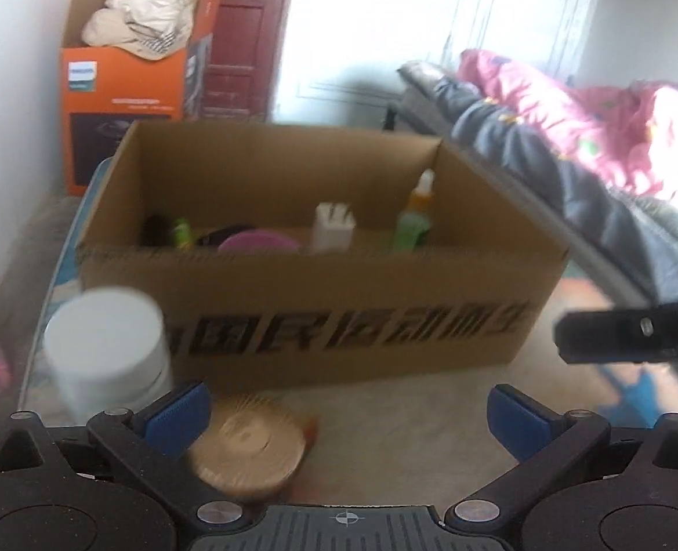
Please estimate how far the white jar at pixel [106, 348] lies from the white charger at pixel [333, 227]. Measure in cm.
Answer: approximately 23.6 cm
what is distance of pixel [575, 126] to the camera
Measure in cm.
Answer: approximately 79.2 cm
Less than 70 cm from the camera: is that where the white charger at pixel [333, 227] is?
Answer: yep
